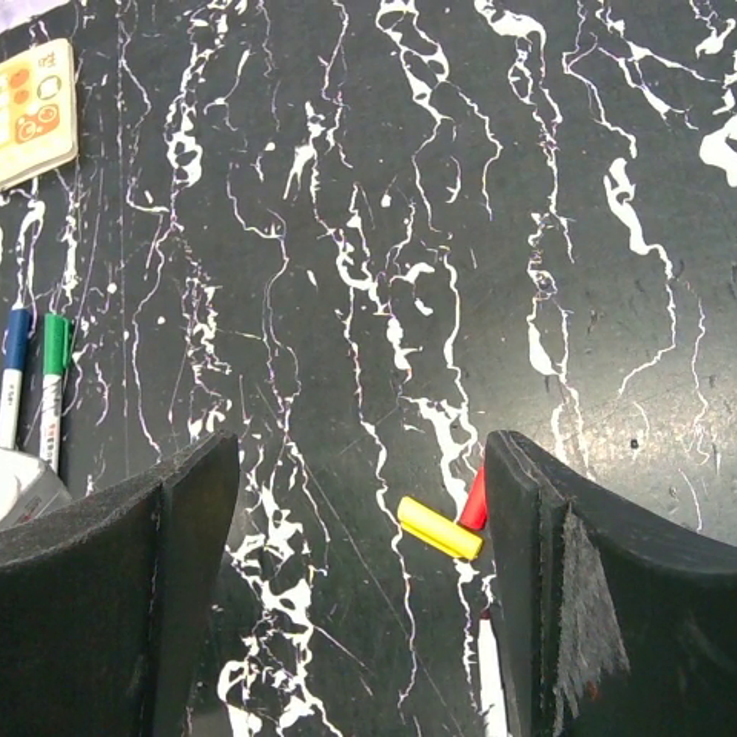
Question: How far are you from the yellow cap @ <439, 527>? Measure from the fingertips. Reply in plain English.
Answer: Straight-line range from the fingertips to the yellow cap @ <439, 527>: 14.3 cm.

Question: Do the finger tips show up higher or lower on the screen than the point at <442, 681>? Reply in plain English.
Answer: In the photo, the finger tips appear higher than the point at <442, 681>.

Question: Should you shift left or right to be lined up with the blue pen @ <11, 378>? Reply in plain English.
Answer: To grasp the blue pen @ <11, 378>, the jaws have to slide left.

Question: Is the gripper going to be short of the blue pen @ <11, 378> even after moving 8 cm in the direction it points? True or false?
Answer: True.

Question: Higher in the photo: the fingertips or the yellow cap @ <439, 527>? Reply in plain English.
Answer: In the photo, the fingertips appear higher than the yellow cap @ <439, 527>.

